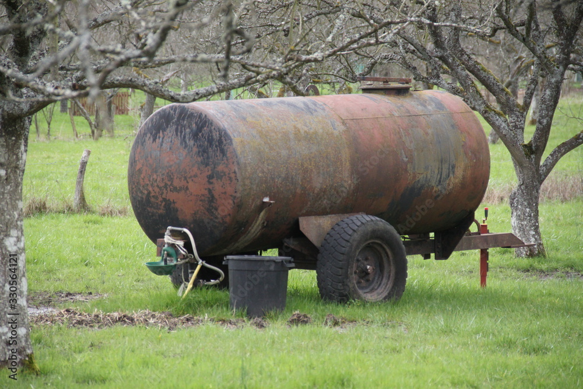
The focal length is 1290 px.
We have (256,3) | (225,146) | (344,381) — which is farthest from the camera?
(256,3)

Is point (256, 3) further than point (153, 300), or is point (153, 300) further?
point (256, 3)

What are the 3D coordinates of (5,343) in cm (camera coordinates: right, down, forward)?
(-201, 105, 909)

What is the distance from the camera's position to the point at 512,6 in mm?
21031

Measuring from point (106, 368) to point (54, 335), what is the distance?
1.74 meters

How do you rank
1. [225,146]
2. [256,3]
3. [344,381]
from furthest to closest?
1. [256,3]
2. [225,146]
3. [344,381]

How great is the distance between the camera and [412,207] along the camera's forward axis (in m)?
14.2

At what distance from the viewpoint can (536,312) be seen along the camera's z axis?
13.1 m

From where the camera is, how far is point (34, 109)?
8.68 meters

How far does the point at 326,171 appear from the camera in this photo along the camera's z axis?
1274 cm

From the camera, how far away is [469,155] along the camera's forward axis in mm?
14852

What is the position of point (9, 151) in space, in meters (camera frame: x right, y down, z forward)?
(-1.98, -0.30, 9.05)

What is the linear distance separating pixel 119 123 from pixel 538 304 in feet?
185

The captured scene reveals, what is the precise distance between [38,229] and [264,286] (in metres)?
9.95

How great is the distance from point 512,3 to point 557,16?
382 centimetres

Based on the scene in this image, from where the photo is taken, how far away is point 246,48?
6125 millimetres

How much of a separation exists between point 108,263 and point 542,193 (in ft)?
45.1

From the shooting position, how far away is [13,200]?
359 inches

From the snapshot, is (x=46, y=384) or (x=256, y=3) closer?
(x=46, y=384)

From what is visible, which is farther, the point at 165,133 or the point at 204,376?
the point at 165,133

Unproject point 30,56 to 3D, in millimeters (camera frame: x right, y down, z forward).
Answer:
(-1893, -1003, 9367)

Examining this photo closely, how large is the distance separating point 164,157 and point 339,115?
2125 millimetres

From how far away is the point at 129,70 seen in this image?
144ft
